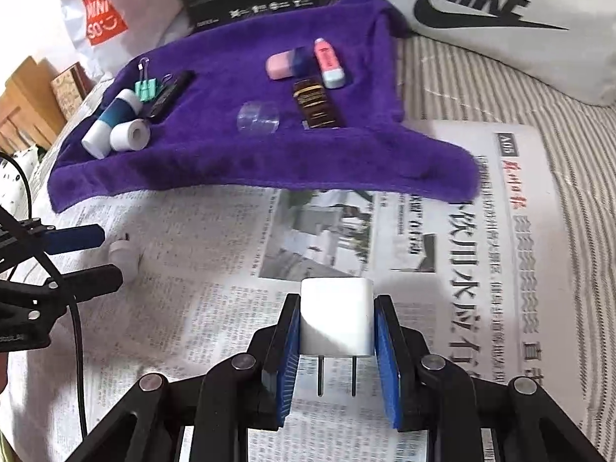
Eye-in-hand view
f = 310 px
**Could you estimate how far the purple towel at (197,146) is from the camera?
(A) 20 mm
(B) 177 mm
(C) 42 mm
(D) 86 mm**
B

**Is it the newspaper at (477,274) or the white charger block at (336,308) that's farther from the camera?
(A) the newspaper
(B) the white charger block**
A

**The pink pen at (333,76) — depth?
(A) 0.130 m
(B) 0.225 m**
B

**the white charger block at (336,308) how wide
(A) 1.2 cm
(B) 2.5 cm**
B

